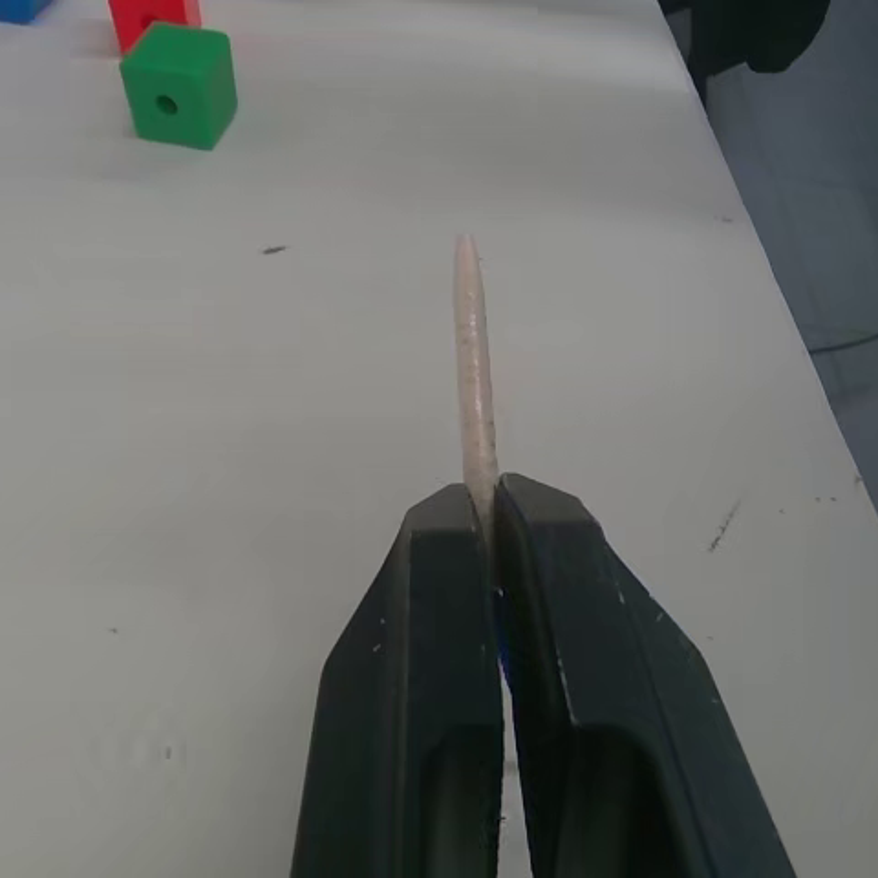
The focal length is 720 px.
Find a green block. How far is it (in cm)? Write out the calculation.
Position in the image: (178, 81)
Opposite edges: (121, 77), (236, 94)
Size in pixels = sqrt((236 - 121)^2 + (94 - 77)^2) = 116 px
Physical size: about 4.0 cm
Distance from the camera = focal length * physical size / size in pixels = 720 * 4.0 / 116 = 24.8 cm
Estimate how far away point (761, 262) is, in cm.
24.2
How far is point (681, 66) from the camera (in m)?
0.324
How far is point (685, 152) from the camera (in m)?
0.282
